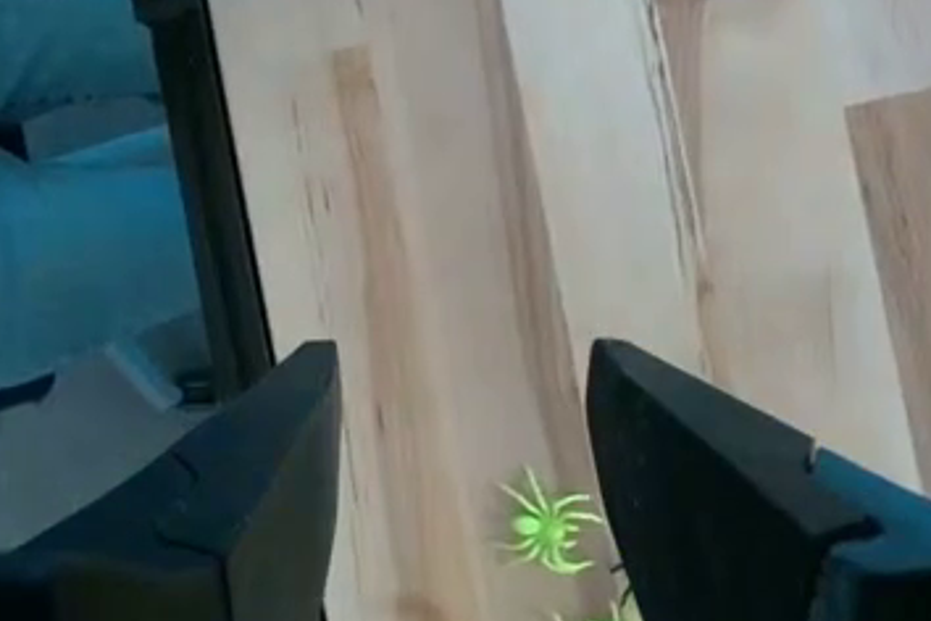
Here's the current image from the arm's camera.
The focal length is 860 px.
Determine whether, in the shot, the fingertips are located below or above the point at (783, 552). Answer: In the shot, the fingertips are above the point at (783, 552).
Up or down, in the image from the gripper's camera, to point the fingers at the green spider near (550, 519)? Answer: Down, in the camera frame.
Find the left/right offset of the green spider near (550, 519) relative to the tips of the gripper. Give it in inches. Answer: About 1.5in right, I think.
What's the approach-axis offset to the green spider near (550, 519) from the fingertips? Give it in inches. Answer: About 4.6in along the axis.
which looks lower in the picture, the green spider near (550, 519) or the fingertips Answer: In the picture, the green spider near (550, 519) appears lower than the fingertips.
